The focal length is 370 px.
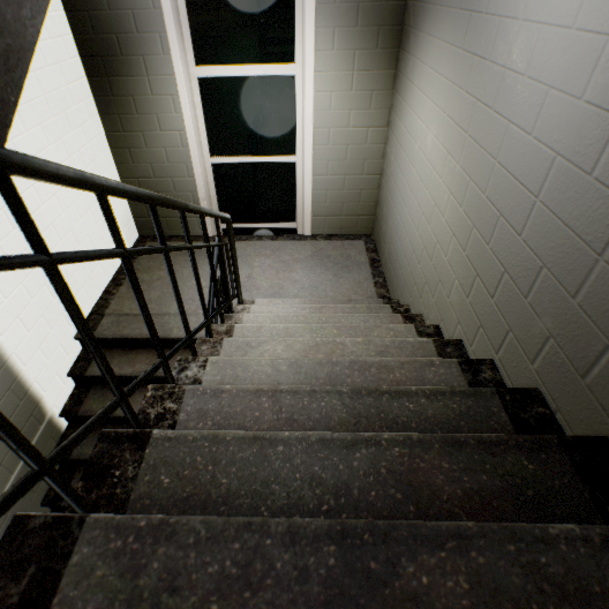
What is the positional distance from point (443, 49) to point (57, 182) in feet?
8.35

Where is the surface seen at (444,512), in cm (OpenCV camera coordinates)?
(35, 52, 93)

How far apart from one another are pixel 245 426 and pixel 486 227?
147 cm

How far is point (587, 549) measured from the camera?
0.72m

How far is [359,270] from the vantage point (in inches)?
162

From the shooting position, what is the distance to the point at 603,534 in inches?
29.2

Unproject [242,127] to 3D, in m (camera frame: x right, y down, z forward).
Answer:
(-0.69, -1.94, 4.06)

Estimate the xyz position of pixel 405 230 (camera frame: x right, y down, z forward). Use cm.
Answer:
(86, -64, 325)

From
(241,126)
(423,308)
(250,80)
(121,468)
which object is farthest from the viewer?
(241,126)

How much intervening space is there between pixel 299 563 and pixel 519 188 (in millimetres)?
1586

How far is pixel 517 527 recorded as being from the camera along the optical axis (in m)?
0.75

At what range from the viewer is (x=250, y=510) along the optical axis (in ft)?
3.02

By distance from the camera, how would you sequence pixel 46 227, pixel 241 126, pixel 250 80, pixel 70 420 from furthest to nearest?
1. pixel 241 126
2. pixel 250 80
3. pixel 70 420
4. pixel 46 227

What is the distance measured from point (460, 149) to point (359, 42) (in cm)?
203

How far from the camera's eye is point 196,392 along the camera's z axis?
140 centimetres

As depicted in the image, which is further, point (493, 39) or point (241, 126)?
point (241, 126)

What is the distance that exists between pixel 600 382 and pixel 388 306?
2.00 metres

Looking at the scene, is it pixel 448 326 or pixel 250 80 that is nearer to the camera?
pixel 448 326

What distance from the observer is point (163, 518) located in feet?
2.43

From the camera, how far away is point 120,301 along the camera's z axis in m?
3.69

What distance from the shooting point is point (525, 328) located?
5.00ft

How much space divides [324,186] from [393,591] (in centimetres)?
410
